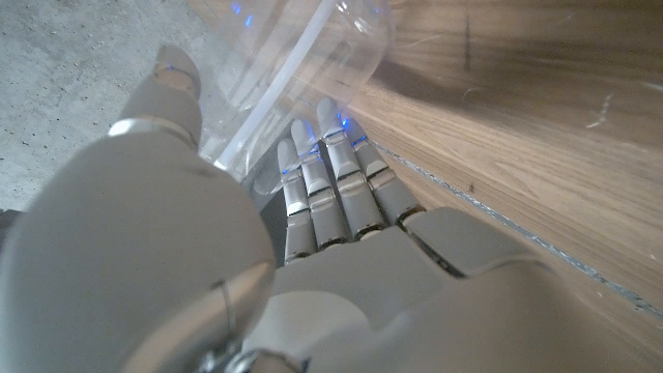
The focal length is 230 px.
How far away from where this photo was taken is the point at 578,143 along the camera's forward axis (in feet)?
0.369

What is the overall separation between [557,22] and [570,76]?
2.2 cm

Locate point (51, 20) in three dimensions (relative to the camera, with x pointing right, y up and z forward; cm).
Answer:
(-58.8, 33.7, 49.8)

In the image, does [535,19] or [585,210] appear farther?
[585,210]

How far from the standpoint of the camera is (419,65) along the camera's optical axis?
0.499 ft

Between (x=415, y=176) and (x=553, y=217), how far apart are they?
0.177 m

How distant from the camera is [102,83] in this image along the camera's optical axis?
58.9 centimetres

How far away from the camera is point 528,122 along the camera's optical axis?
0.124 meters

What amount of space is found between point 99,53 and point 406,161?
0.751 meters

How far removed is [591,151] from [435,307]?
123mm

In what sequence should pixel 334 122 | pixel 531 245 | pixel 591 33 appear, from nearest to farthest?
pixel 591 33
pixel 334 122
pixel 531 245

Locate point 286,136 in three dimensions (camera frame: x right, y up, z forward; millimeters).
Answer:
(-24, 30, 137)

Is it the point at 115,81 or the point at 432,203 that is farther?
the point at 115,81

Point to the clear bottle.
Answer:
(310, 52)

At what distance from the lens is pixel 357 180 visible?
0.117 metres

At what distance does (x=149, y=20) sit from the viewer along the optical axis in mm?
581

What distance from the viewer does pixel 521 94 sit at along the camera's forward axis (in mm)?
115

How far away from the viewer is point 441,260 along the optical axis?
6.5 centimetres
